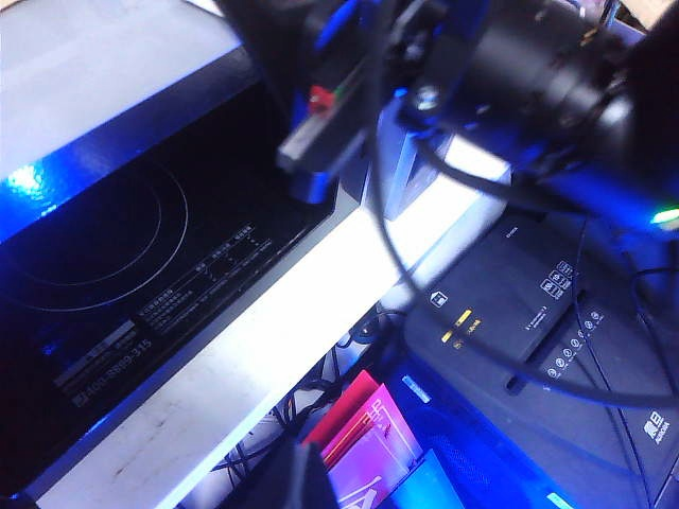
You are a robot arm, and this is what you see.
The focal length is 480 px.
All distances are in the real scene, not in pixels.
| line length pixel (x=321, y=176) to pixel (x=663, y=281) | 752 millimeters |
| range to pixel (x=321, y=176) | 144 millimeters |
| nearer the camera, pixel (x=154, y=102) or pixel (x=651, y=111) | Pixel (x=651, y=111) |
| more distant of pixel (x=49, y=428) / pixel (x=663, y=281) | Pixel (x=663, y=281) |
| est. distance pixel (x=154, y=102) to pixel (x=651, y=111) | 169 millimeters |
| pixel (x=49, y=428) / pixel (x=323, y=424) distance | 324 millimeters |
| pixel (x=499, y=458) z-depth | 680 millimeters |
